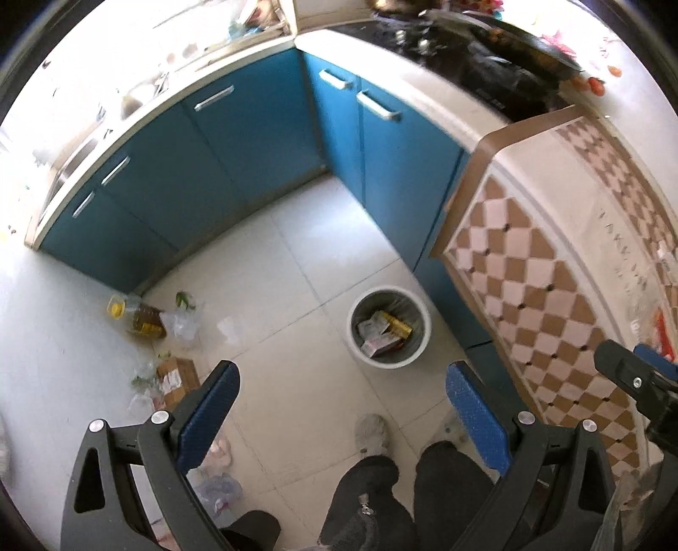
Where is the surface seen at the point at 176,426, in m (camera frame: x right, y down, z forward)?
(-0.052, 0.044, 0.062)

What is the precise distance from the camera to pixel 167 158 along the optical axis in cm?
65.1

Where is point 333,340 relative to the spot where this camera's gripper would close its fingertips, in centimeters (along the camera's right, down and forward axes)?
(-2.4, 16.5, 84.4)

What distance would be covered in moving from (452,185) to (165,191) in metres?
0.941

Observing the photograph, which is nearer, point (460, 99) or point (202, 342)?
point (460, 99)

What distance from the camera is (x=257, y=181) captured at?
1008mm

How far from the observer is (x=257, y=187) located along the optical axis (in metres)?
1.043

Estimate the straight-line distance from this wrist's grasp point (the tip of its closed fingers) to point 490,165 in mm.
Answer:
353

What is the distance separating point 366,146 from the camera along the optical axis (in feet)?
2.150

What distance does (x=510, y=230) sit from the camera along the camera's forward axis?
0.330 metres

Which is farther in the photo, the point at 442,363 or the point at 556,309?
the point at 442,363

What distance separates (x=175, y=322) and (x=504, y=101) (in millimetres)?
1237

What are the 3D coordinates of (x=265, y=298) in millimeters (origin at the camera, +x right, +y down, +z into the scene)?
(-314, 42, 1056)

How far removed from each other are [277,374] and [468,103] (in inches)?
40.36

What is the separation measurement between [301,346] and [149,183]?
85.4 centimetres

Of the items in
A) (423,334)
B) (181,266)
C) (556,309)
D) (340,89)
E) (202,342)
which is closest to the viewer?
(556,309)

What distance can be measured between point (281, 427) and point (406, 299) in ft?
2.211

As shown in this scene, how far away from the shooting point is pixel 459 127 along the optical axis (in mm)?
313

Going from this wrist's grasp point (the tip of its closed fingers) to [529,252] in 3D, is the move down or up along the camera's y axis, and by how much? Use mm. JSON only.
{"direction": "up", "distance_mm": 88}

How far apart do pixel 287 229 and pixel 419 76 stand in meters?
0.890

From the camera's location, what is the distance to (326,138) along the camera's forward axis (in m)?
0.899

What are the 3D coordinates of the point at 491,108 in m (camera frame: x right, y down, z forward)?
(0.266, -0.314, 0.311)

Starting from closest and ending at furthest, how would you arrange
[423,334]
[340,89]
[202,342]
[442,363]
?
[340,89], [423,334], [442,363], [202,342]

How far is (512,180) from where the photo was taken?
0.922 ft

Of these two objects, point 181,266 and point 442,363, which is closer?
point 442,363

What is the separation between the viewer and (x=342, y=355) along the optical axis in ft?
3.128

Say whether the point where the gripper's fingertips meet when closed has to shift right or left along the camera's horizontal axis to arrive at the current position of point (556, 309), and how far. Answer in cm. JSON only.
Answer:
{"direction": "right", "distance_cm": 33.6}
